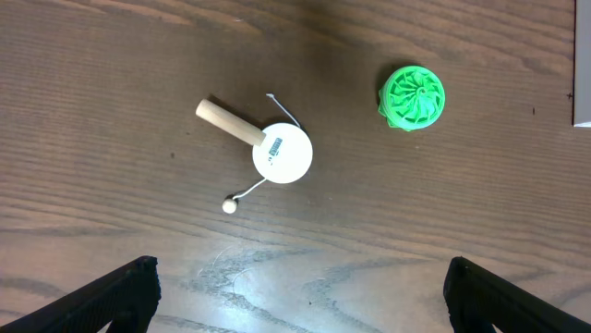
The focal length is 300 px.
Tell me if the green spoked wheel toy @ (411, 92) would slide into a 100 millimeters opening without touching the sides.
Yes
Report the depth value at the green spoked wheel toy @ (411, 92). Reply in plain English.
I'd say 240 millimeters.
